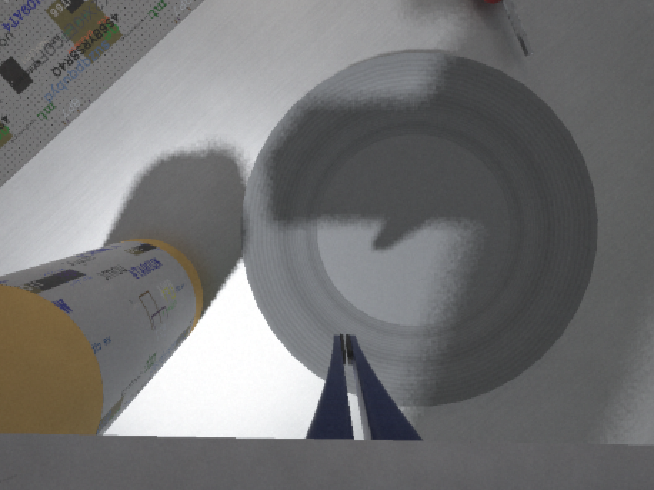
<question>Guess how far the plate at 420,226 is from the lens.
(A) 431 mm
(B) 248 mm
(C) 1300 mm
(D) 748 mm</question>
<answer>B</answer>
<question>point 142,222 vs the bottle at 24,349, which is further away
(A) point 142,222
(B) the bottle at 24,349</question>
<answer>A</answer>
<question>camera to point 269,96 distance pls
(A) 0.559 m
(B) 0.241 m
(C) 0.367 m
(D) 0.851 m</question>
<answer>B</answer>
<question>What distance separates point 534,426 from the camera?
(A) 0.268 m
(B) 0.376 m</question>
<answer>A</answer>
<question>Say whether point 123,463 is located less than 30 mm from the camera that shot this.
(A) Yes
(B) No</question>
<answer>B</answer>
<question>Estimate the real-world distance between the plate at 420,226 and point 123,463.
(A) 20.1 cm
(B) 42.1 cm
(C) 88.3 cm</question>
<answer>A</answer>
